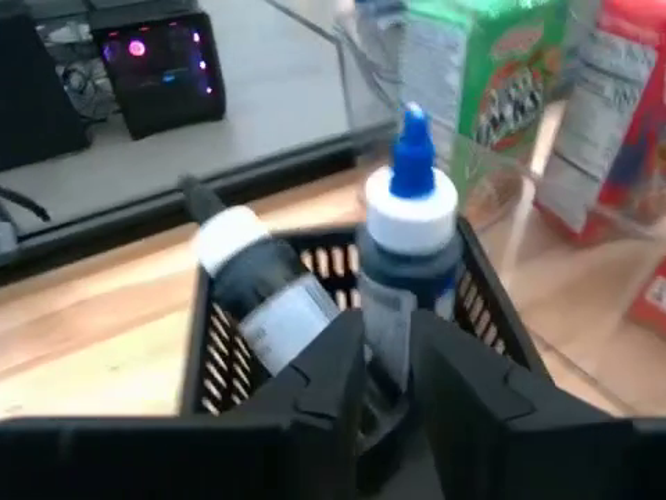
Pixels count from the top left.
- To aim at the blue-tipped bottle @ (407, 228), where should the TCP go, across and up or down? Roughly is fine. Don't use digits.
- Right: seven millimetres, up: seventeen millimetres
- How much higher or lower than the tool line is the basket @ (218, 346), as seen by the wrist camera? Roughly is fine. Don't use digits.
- Down: thirty-four millimetres
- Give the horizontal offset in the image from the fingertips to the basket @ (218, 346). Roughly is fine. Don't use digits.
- Left: fifty-eight millimetres
